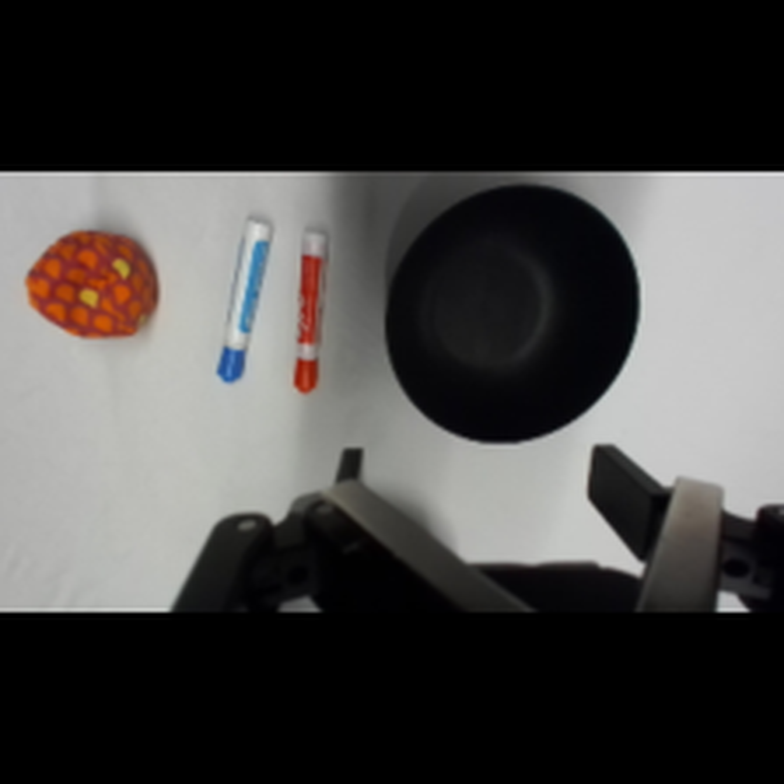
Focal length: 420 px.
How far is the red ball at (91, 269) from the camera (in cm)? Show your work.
True size ~ 6.8 cm
Edges: (91, 232), (91, 337)
Apparent size = 337 - 232 = 105 px
Depth = focal length * true size / apparent size = 420 * 6.8 / 105 = 27.2 cm
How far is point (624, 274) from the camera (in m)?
0.282
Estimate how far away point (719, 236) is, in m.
0.340
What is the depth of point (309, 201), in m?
0.306
